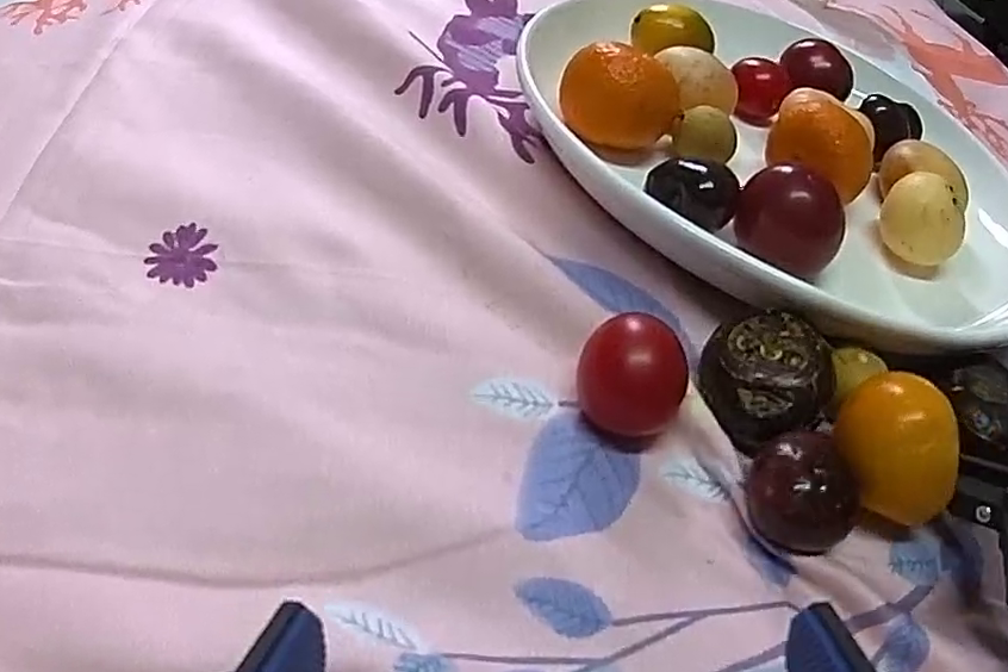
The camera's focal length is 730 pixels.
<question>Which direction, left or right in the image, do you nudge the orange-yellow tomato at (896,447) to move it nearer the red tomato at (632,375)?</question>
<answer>left</answer>
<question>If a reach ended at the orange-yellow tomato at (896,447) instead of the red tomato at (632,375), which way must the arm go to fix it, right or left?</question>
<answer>left</answer>
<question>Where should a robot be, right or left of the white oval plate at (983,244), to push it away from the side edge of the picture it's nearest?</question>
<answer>right</answer>
